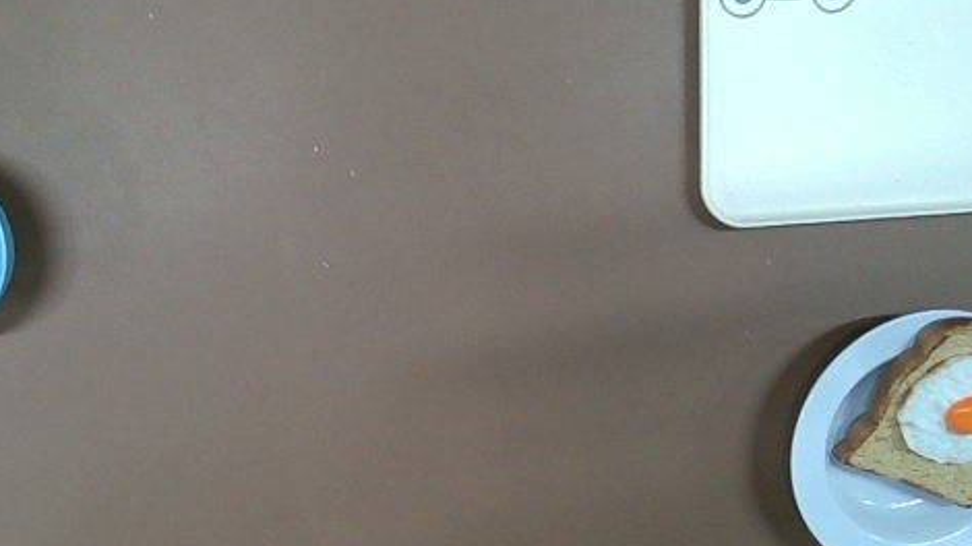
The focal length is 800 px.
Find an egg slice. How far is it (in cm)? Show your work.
Location: (966, 408)
Opposite edges: (963, 356), (963, 462)
Size in the image = 462 - 356 = 106 px
Physical size ≈ 8.1 cm
Depth = focal length × physical size / size in the image = 800 × 8.1 / 106 = 61.1 cm
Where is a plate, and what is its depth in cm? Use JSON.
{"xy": [888, 530], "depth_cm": 64.0}
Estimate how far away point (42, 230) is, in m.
0.592
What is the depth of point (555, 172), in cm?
60.4
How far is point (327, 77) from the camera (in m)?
0.585
